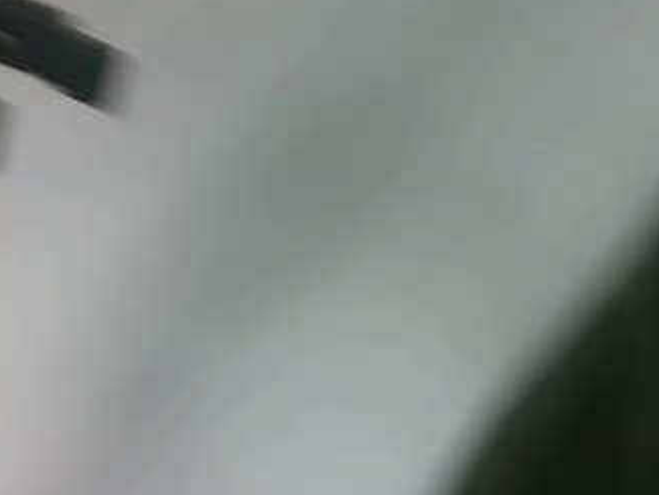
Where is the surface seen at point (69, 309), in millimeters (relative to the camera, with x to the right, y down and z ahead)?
(-112, 27, 541)

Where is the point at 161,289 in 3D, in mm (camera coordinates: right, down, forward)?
(-69, 17, 512)

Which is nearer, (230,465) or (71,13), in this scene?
(230,465)

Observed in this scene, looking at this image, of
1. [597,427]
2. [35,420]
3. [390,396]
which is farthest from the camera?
[35,420]

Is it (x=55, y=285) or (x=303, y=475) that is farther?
(x=55, y=285)

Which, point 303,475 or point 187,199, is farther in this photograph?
point 187,199

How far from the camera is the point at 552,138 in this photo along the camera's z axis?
1.396 ft

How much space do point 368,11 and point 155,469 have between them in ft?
0.669

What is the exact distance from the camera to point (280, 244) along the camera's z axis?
0.483 meters

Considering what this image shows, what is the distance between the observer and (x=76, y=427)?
50.7 cm

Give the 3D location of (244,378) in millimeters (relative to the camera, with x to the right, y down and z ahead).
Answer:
(-32, 49, 464)

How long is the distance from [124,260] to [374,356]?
14.9cm

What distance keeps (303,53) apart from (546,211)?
0.512 feet

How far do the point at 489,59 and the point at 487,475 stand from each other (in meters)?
0.162

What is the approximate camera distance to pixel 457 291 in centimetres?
42.2

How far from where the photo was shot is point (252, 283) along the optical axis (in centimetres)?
48.3

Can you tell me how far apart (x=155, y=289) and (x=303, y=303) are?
0.081 m

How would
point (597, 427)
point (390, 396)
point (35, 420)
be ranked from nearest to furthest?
1. point (597, 427)
2. point (390, 396)
3. point (35, 420)

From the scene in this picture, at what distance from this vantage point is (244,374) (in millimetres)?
465

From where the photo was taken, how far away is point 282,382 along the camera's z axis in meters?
0.451

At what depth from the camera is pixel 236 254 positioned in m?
0.495

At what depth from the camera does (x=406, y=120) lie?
0.471 m

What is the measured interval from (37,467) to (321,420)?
14.1 centimetres
